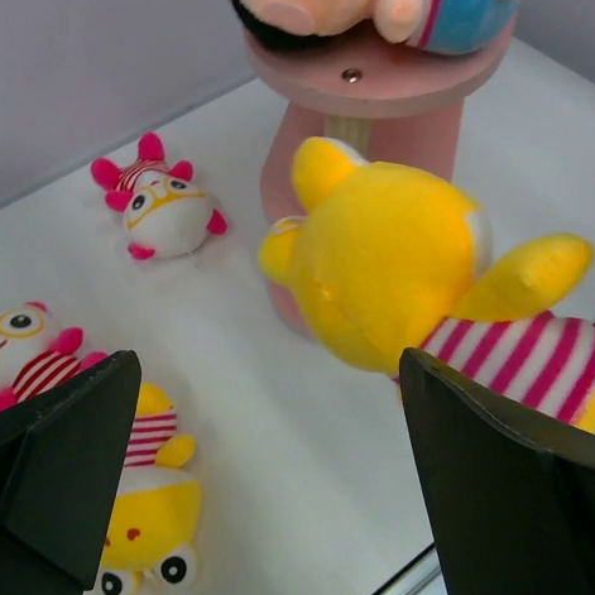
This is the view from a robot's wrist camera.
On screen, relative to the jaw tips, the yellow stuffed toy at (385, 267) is higher.
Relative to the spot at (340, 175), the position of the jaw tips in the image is lower.
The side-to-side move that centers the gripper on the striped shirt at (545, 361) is 101 mm right.
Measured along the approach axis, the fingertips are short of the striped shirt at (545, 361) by 17 mm.
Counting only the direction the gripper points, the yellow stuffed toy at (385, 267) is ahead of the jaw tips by 60 mm.
